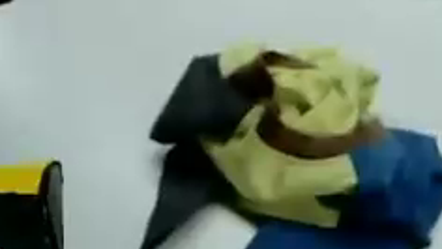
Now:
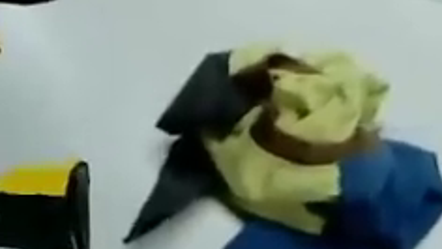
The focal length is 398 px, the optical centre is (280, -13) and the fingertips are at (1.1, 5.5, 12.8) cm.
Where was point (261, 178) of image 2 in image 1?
[271, 177]
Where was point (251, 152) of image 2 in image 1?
[258, 152]
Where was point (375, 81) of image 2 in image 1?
[368, 73]
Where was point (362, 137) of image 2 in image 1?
[365, 128]
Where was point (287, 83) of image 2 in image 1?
[286, 79]
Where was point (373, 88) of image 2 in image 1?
[367, 80]
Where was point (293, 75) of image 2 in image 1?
[289, 72]
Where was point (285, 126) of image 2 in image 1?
[290, 122]
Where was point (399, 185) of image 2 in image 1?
[408, 171]
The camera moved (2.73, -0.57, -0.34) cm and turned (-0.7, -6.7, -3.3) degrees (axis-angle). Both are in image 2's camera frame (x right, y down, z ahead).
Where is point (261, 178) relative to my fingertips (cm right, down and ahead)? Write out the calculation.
Same point in image 1: (271, 177)
Lens distortion: significant, but it mostly cancels in the depth
Without the rotation = (271, 177) rotated by (0.7, 6.7, 3.3) degrees = (307, 172)
Parallax in x = 307 − 261 = 46 px
Pixels from centre = 307 − 280 = 27 px
Depth = (focal length × move right − pixels from centre × move ahead) / parallax = (398 × 2.73 − 27 × (-0.34)) / 46 = (1086.54 − (-9.18)) / 46 = 1095.72 / 46 = 23.8 cm
Right of the camera ≈ -1.3 cm
Down from the camera ≈ 12.4 cm
From the fingertips = (right, down, depth) − fingertips = (-1.3, 12.4, 23.8) − (1.1, 5.5, 12.8) = (-2.4, 6.9, 11.0) cm
Between the fingers? no
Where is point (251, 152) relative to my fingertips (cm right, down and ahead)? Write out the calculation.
Same point in image 1: (258, 152)
Lens distortion: significant, but it mostly cancels in the depth
Without the rotation = (258, 152) rotated by (0.7, 6.7, 3.3) degrees = (295, 146)
Parallax in x = 295 − 251 = 44 px
Pixels from centre = 295 − 280 = 15 px
Depth = (focal length × move right − pixels from centre × move ahead) / parallax = (398 × 2.73 − 15 × (-0.34)) / 44 = (1086.54 − (-5.1)) / 44 = 1091.64 / 44 = 24.8 cm
Right of the camera ≈ -1.9 cm
Down from the camera ≈ 10.9 cm
From the fingertips = (right, down, depth) − fingertips = (-1.9, 10.9, 24.8) − (1.1, 5.5, 12.8) = (-3.0, 5.4, 12.0) cm
Between the fingers? no
